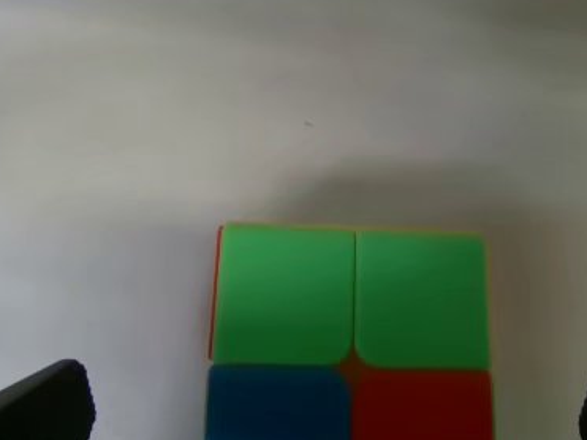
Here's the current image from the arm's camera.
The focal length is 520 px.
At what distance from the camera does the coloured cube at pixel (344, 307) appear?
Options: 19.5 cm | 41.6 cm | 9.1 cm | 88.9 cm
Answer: 9.1 cm
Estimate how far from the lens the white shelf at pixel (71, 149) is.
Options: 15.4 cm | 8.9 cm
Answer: 15.4 cm
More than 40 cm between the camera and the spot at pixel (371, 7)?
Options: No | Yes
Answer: No
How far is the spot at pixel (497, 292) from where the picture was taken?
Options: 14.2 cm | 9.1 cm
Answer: 14.2 cm
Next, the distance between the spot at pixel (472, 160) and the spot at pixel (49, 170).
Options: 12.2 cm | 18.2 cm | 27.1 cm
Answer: 12.2 cm
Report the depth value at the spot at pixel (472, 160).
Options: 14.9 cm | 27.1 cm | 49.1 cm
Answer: 14.9 cm
